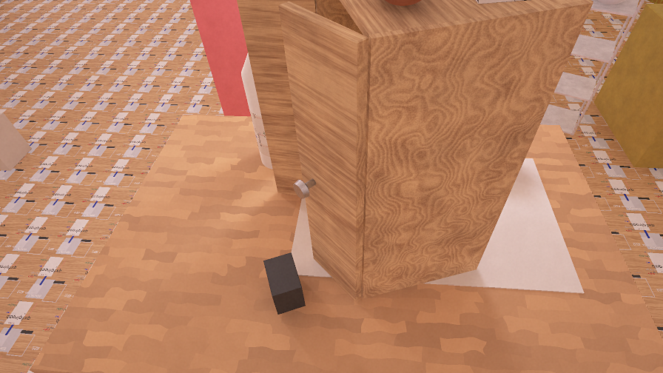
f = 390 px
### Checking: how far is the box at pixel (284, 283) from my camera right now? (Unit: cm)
62.8 centimetres

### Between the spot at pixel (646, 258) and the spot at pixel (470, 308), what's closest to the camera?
the spot at pixel (470, 308)

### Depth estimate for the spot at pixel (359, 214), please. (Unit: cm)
50.5 centimetres

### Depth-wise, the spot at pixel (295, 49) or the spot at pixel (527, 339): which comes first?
the spot at pixel (295, 49)

